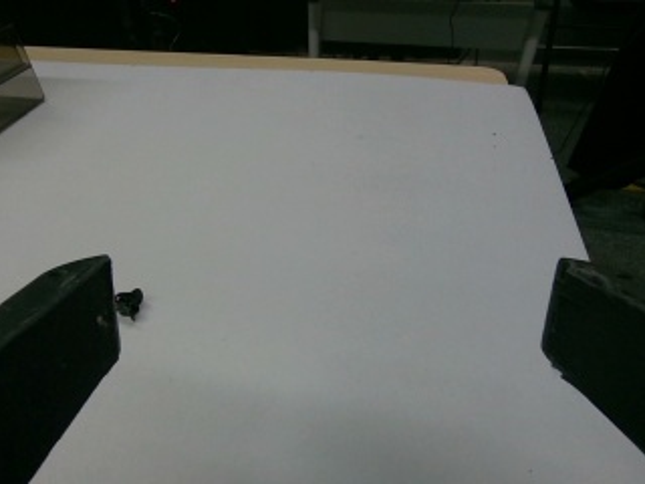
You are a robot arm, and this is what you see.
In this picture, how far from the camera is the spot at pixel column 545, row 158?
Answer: Approx. 32.5cm
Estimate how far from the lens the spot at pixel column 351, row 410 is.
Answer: Approx. 18.3cm
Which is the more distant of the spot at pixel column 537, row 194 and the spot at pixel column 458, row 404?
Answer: The spot at pixel column 537, row 194
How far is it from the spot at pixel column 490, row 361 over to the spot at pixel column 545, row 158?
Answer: Approx. 18.8cm
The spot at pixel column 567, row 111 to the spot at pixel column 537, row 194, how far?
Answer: Approx. 168.1cm
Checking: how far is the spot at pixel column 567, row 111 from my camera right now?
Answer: Approx. 171.0cm
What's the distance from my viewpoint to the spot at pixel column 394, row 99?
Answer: Approx. 39.6cm
